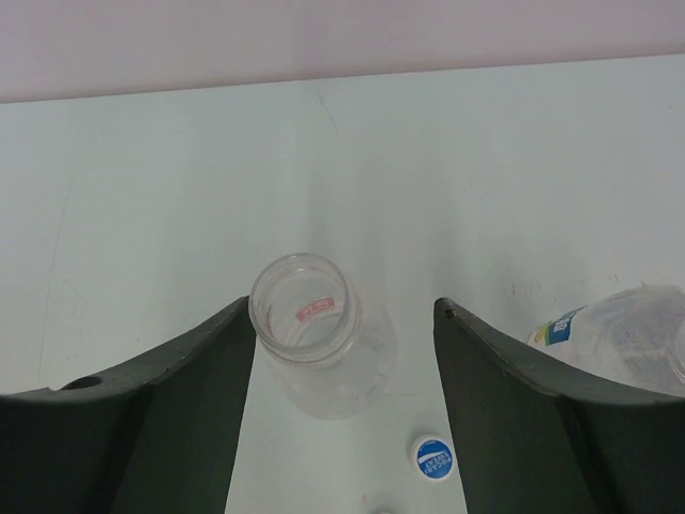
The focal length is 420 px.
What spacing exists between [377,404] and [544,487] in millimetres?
257

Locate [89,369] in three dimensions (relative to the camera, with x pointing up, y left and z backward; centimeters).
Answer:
(-8.8, 20.7, -33.2)

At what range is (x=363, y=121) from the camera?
15.92 inches

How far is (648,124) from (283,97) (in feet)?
1.160

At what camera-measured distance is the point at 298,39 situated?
0.392 metres

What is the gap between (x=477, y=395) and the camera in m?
0.098

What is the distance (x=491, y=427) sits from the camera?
89mm

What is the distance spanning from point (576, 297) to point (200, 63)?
40.7 cm

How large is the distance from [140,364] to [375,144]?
342mm

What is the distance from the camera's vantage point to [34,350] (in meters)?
0.339

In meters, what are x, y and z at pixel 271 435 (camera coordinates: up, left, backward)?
(-0.131, 0.057, -0.311)

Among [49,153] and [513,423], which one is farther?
[49,153]

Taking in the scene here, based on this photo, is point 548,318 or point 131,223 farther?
point 131,223

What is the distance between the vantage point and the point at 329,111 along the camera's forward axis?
0.409 m

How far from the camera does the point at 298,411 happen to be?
316 mm

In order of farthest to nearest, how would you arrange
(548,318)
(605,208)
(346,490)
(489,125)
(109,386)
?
(489,125) > (605,208) > (548,318) > (346,490) > (109,386)

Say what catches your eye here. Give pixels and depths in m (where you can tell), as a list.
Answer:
- red-white label bottle [321, 348]
- blue cap [434, 457]: 0.291 m

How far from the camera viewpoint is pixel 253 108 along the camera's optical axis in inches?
16.30
